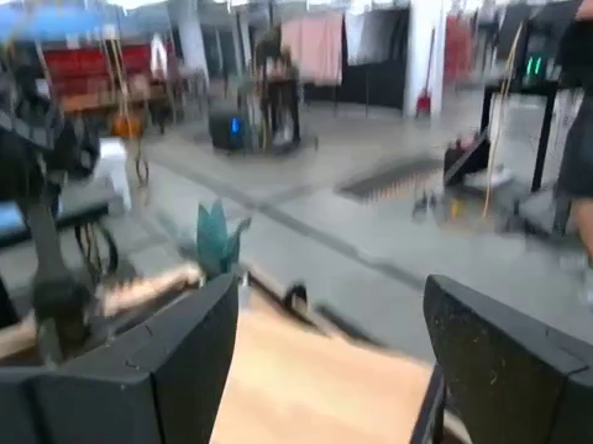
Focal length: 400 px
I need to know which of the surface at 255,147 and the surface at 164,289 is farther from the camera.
the surface at 255,147
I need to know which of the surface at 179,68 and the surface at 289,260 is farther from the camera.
the surface at 179,68
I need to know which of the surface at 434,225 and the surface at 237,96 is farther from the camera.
the surface at 237,96
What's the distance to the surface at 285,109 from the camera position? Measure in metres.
around 5.11 meters
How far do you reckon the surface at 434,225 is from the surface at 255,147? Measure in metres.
around 2.91 meters
